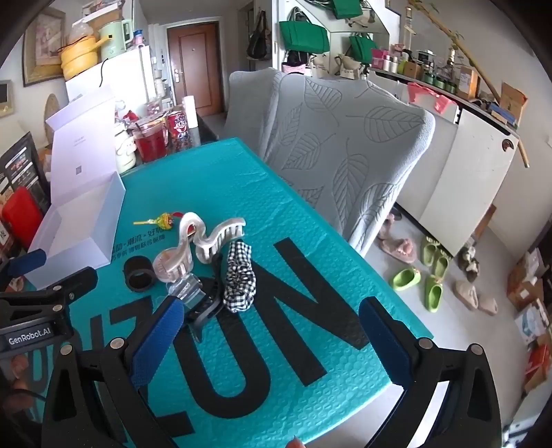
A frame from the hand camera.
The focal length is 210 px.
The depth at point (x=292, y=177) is 54cm.
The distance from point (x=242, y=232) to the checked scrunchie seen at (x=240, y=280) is 9cm.
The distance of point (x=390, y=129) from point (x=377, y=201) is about 15cm.
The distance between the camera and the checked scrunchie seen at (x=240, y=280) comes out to 22cm.
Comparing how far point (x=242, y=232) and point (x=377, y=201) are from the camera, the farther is point (x=377, y=201).
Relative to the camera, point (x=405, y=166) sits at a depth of 31cm.
